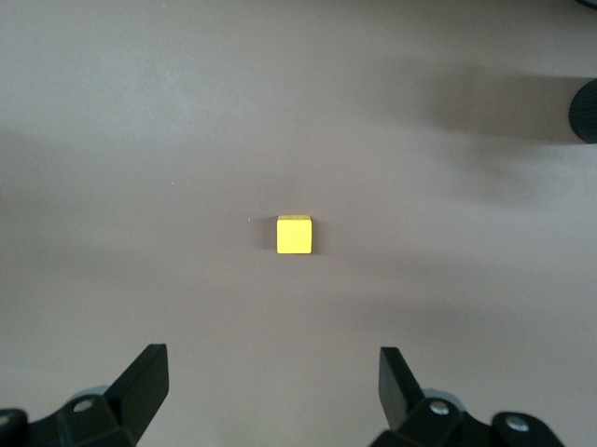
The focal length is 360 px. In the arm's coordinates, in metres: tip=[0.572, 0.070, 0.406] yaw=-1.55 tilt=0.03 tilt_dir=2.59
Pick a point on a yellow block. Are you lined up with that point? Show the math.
Yellow block: pixel (295, 228)
Spot straight below the gripper: (295, 231)
Gap right in the image ~ 0.000 m
Gap up in the image ~ 0.003 m
Image right, in the arm's axes = (cos(yaw), sin(yaw)) = (cos(-1.55), sin(-1.55)) = (0.021, -1.000)
Image up, in the arm's axes = (-sin(yaw), cos(yaw)) = (1.000, 0.021)
Move = gap right * image right + gap up * image up = 0.000 * (0.021, -1.000) + 0.003 * (1.000, 0.021) = (0.003, 0.000) m
New position = tip + move = (0.572, 0.070) + (0.003, 0.000) = (0.575, 0.070) m
Distance to move = sqrt(0.003**2 + 0.000**2) = 0.003 m
Lined up (within 0.02 m)? 0.003 < 0.02, so yes
